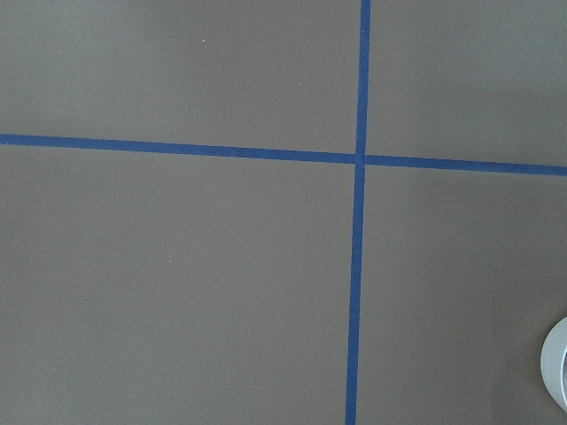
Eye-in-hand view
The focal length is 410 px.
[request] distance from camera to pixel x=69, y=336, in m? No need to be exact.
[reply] 0.38 m
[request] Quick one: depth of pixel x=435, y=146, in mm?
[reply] 405 mm
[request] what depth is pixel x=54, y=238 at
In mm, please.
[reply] 384 mm
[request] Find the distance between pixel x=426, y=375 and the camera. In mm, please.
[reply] 387 mm
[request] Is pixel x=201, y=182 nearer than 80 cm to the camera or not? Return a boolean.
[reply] True
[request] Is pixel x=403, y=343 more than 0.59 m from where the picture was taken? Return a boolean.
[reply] False
